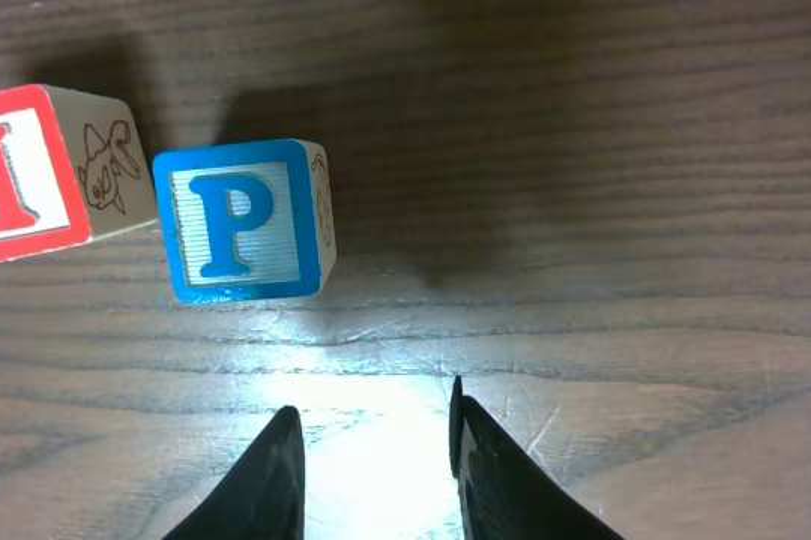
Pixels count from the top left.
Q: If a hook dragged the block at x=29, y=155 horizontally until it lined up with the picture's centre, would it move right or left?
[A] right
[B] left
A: A
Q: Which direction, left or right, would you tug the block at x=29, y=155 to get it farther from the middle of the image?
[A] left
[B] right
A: A
